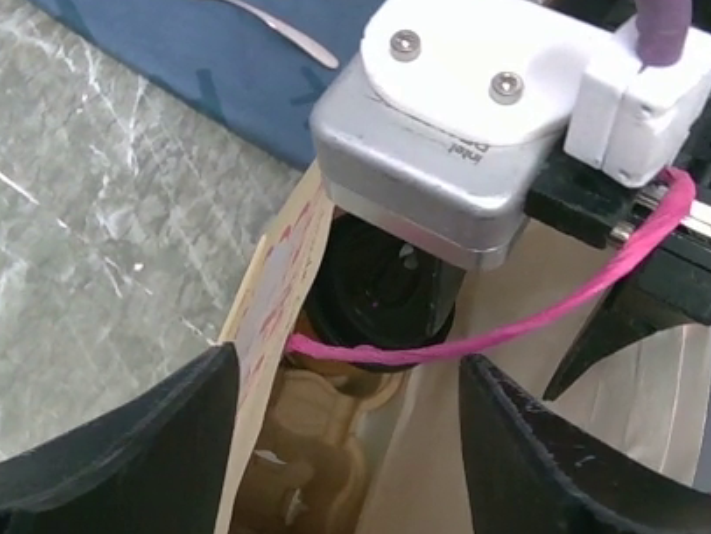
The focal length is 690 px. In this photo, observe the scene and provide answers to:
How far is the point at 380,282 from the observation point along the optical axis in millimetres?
358

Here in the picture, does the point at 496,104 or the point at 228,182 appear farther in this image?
the point at 228,182

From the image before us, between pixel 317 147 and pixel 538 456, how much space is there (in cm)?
6.8

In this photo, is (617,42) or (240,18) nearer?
(617,42)

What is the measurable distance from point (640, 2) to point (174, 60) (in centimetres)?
45.6

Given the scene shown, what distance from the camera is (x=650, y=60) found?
0.094 metres

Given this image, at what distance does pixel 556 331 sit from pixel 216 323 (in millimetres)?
235

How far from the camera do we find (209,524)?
0.417 ft

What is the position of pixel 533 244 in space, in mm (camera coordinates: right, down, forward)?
(88, -11, 337)

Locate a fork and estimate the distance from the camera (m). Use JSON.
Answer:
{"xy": [228, 0], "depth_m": 0.529}

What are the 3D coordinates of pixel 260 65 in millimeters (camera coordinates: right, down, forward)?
(-71, -149, 515)

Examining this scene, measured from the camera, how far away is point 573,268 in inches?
12.47

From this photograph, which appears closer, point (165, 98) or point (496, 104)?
point (496, 104)

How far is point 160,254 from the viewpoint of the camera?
458mm

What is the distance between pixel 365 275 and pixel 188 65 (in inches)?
9.49

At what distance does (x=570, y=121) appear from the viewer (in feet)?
0.370

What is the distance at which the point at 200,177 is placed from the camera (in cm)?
48.3

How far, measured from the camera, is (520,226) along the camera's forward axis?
124 millimetres
